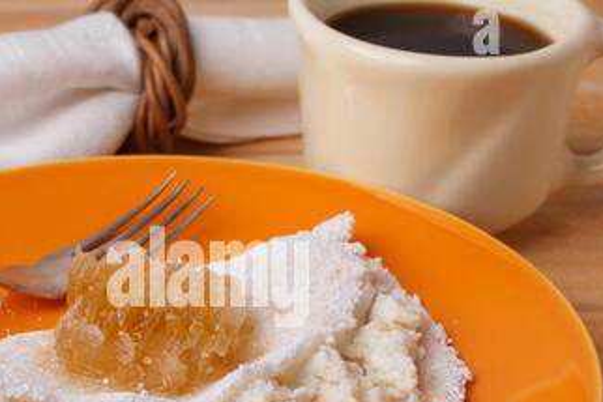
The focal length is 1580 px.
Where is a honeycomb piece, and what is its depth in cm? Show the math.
Location: (148, 328)
Edges: (62, 316), (244, 335)
Apparent span = sqrt((244 - 62)^2 + (335 - 316)^2) = 183 px
True span: about 4.6 cm
Depth = focal length * true span / apparent span = 1580 * 4.6 / 183 = 39.7 cm
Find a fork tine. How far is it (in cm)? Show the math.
Location: (124, 219)
Edges: (83, 249), (175, 176)
Apparent span = sqrt((175 - 83)^2 + (249 - 176)^2) = 117 px
True span: about 3.4 cm
Depth = focal length * true span / apparent span = 1580 * 3.4 / 117 = 45.9 cm
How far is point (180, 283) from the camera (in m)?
0.404
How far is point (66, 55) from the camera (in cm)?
52.0
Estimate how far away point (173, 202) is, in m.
0.473
